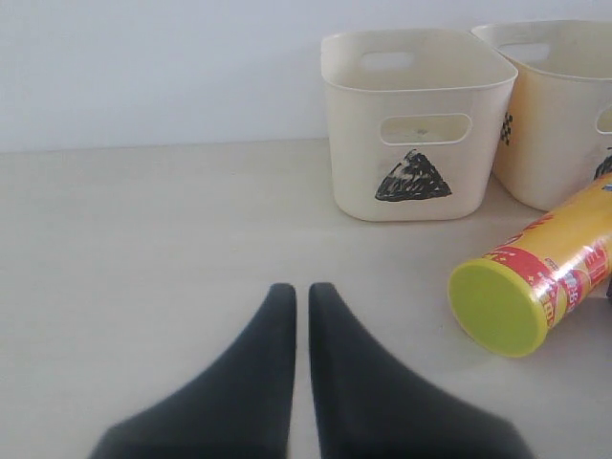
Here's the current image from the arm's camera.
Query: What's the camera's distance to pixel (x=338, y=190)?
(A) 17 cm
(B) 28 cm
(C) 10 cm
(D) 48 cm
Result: D
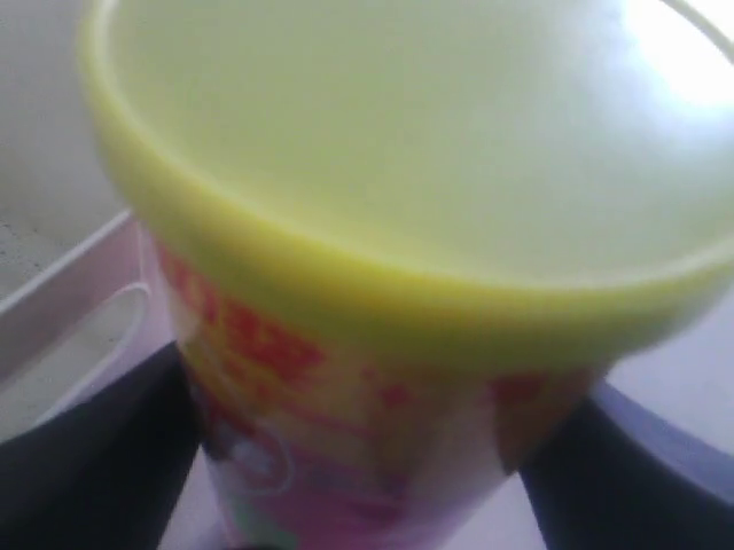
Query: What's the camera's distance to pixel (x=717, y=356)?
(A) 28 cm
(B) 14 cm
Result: A
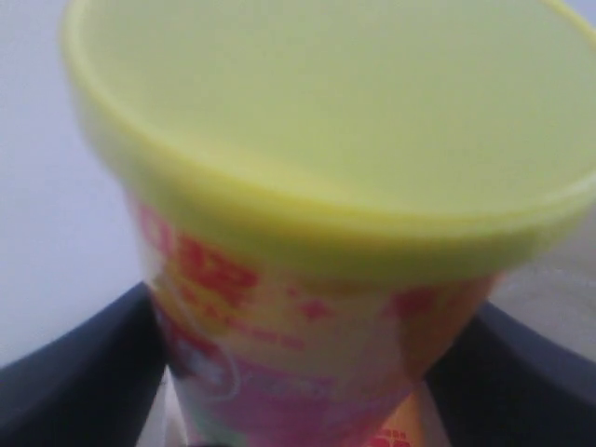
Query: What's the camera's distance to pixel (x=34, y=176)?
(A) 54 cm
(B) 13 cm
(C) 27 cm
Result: C
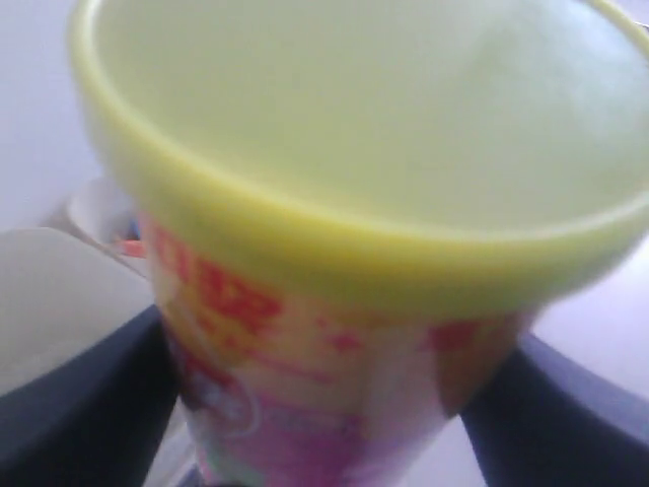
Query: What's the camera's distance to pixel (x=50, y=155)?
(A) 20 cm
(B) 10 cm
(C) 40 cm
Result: C
